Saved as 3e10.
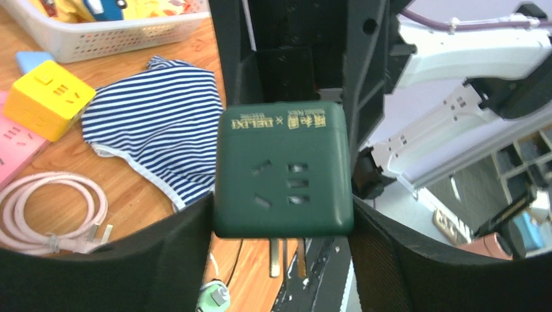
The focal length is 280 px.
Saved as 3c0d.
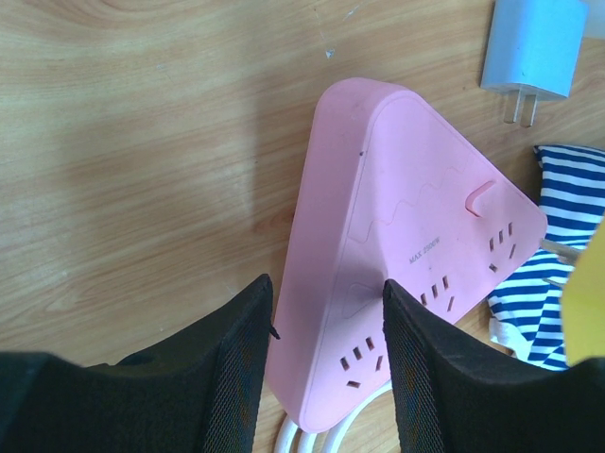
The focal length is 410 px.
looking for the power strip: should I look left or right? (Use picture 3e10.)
left
